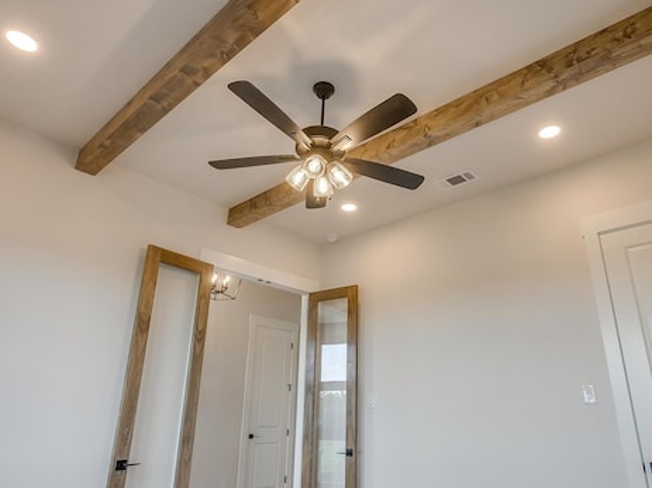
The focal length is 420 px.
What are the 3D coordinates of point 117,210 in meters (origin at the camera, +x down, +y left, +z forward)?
(-0.25, 1.57, 3.38)

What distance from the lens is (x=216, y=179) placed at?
11.8 ft

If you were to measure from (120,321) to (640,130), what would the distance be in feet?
12.8

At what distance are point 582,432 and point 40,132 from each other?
422 centimetres

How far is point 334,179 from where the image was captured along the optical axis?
7.86 ft

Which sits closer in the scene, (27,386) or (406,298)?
(27,386)

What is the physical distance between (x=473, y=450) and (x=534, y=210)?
1972 millimetres

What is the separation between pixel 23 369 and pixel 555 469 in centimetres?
348

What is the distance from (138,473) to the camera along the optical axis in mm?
3028

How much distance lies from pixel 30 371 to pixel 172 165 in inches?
65.8

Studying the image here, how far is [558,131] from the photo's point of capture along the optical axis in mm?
2767

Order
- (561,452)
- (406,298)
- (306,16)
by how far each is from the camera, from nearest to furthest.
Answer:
(306,16), (561,452), (406,298)

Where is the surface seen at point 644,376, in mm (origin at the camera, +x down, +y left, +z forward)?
(851, -2048, 2489)

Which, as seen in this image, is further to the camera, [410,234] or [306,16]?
[410,234]

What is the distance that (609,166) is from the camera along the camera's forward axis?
9.73ft

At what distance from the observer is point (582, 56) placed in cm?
207

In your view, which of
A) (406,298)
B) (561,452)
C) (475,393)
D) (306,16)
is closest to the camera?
(306,16)

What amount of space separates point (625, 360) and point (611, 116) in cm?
162

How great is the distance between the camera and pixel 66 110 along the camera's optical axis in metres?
2.87

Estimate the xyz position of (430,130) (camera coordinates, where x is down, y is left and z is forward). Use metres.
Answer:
(-0.72, -0.67, 2.62)

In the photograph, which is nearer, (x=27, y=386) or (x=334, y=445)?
(x=27, y=386)

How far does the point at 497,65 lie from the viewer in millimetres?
2299

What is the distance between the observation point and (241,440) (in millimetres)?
5654
